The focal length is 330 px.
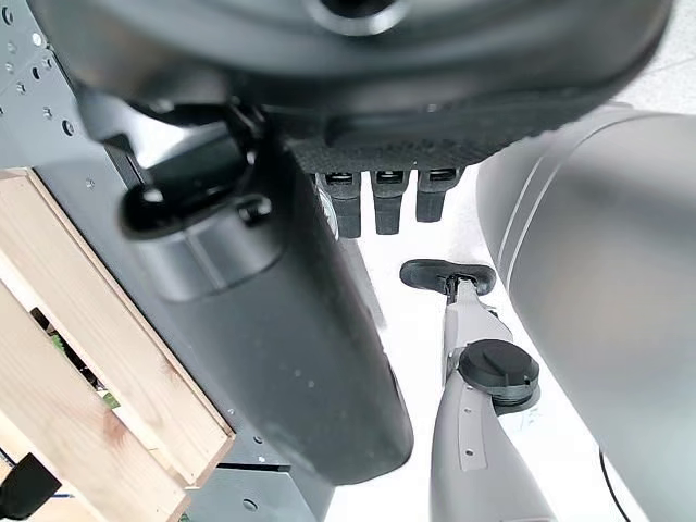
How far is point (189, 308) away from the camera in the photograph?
2.25 inches

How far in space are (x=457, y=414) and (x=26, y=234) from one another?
1.502 feet

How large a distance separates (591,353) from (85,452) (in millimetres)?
406

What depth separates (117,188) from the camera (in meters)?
0.300

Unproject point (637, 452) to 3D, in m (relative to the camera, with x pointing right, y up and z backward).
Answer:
(0.150, -0.094, -0.163)

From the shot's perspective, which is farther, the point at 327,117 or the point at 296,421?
the point at 296,421

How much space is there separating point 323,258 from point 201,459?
15.86 inches

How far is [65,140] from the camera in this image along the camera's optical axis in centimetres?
28.6

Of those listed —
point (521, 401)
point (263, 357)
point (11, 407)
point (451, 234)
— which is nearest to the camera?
point (263, 357)

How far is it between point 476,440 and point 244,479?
0.998ft

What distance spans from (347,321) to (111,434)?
357 millimetres

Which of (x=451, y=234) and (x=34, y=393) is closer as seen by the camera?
(x=34, y=393)

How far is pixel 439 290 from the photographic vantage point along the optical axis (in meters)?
0.689

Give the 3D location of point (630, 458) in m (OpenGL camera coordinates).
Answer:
(0.150, -0.099, -0.168)

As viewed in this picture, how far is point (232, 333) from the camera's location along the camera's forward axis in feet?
0.199

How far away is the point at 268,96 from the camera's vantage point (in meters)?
0.049

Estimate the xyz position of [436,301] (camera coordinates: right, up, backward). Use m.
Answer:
(0.197, -0.067, -0.700)

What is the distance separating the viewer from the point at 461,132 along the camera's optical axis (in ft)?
0.193

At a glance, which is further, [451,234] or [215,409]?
[451,234]

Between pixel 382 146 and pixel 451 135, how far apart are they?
0.014 metres

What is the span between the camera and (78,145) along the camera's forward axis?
286 millimetres

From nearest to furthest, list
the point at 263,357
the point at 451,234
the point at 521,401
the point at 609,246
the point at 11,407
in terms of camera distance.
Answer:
the point at 263,357 < the point at 609,246 < the point at 11,407 < the point at 521,401 < the point at 451,234

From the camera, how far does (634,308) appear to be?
0.162 metres
